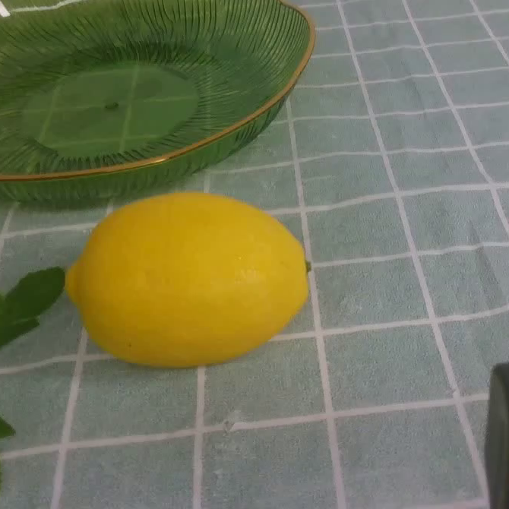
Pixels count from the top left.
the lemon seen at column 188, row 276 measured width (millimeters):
86
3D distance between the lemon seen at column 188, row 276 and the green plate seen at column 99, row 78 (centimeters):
26.0
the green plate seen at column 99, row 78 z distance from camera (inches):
17.5
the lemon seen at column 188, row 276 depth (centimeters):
23.4
